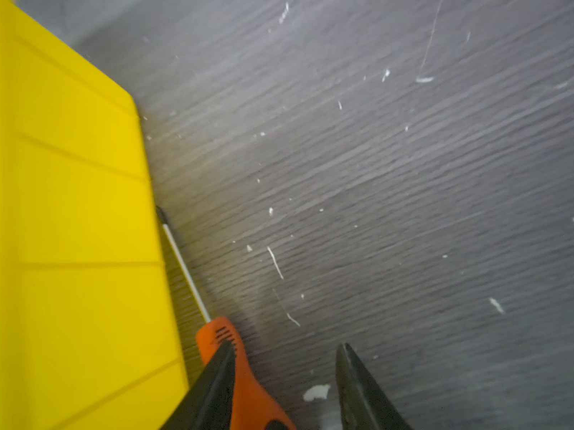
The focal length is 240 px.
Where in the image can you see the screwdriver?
(219,334)

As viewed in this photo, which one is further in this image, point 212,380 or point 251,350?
point 251,350

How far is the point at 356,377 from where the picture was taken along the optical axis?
72 millimetres

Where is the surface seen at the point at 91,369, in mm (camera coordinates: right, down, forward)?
(-68, 51, 86)

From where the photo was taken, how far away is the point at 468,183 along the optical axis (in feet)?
0.333

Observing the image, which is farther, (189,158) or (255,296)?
(189,158)

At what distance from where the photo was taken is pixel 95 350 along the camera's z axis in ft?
0.291

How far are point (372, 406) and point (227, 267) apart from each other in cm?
8.7

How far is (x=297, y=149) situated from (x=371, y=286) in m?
0.072

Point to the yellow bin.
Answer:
(67, 223)

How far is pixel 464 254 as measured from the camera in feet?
0.324

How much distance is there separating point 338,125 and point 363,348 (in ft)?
0.322

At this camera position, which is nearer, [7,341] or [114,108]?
[7,341]

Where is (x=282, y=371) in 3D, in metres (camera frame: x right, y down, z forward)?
(-0.002, 0.069, 0.114)

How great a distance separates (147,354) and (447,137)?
16.1 centimetres

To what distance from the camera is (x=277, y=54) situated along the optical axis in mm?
136

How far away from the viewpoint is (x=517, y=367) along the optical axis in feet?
0.293

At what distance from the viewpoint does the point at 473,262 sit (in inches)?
3.84

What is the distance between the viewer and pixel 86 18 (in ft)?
0.611
